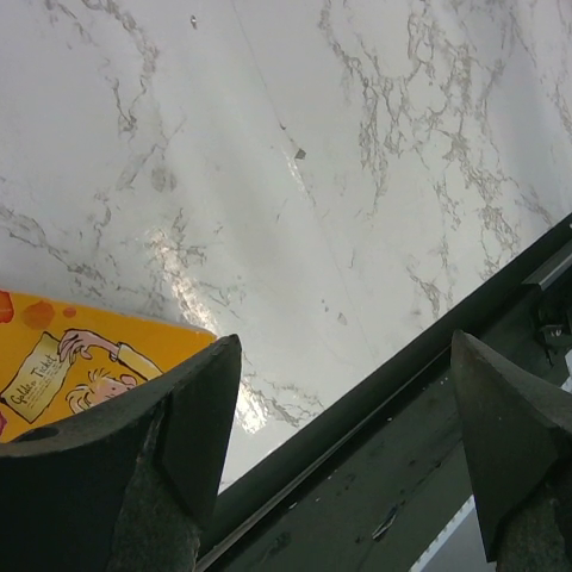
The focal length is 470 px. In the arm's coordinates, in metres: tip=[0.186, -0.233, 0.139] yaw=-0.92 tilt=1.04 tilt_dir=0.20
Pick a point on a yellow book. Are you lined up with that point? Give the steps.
Yellow book: pixel (42, 360)
Where the gripper would land if lowered vertically: (205, 326)
Offset right in the picture ~ -0.076 m
Offset up in the picture ~ -0.010 m
Picture right, in the arm's axes = (cos(yaw), sin(yaw)) = (cos(-0.92), sin(-0.92)) = (0.606, -0.796)
Picture up, in the arm's axes = (-sin(yaw), cos(yaw)) = (0.796, 0.606)
Move = offset right * picture right + offset up * picture up = -0.076 * (0.606, -0.796) + (-0.010) * (0.796, 0.606) = (-0.054, 0.054) m
Goal = tip + move = (0.186, -0.233) + (-0.054, 0.054) = (0.132, -0.179) m
Length of the move = sqrt((-0.054)**2 + 0.054**2) = 0.076 m
Lined up (within 0.02 m)? 0.076 >= 0.02, so no
